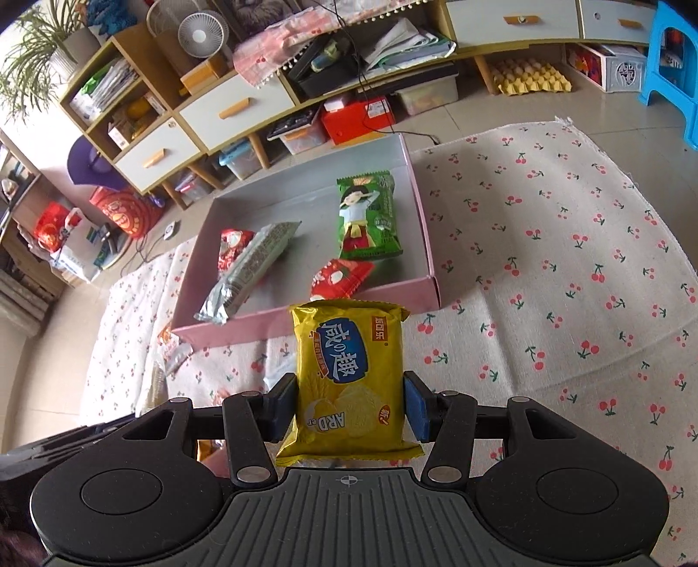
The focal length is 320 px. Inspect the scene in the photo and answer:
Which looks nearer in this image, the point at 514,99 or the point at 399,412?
the point at 399,412

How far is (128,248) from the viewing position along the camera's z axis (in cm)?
136.7

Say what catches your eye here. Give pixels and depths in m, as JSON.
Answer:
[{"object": "yellow cracker packet", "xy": [349, 374], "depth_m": 0.116}]

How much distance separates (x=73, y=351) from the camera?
48.67 inches

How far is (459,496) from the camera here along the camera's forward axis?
49 mm

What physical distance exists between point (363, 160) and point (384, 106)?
750mm

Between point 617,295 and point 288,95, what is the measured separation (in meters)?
1.018

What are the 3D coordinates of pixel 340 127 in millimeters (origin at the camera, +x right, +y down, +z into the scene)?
(-35, -576, 974)

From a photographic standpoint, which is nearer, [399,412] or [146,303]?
[399,412]

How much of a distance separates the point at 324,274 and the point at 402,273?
70mm

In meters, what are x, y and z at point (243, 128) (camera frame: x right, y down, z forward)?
(-0.365, -0.584, 0.955)

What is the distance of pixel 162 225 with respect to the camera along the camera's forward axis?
1.295 m

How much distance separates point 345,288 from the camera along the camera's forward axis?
22.5cm

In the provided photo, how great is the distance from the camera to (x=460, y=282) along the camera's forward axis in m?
0.252

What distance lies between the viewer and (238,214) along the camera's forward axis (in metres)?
0.403

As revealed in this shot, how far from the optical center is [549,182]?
262 mm

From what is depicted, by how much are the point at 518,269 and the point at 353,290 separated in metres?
0.135

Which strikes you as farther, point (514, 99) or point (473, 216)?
point (514, 99)
